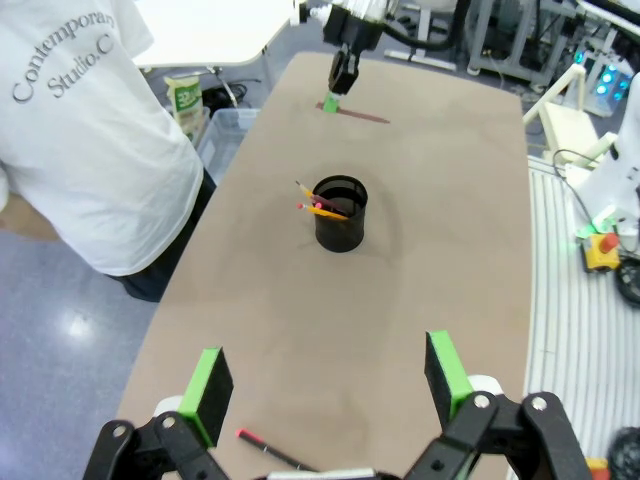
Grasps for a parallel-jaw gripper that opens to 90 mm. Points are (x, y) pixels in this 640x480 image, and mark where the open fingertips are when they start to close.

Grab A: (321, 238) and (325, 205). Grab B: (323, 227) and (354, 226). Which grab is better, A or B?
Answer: A

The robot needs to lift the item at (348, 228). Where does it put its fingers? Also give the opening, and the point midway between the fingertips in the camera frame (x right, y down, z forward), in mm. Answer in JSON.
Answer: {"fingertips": [[307, 223], [367, 218]], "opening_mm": 90, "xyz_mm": [24, -40, 540]}

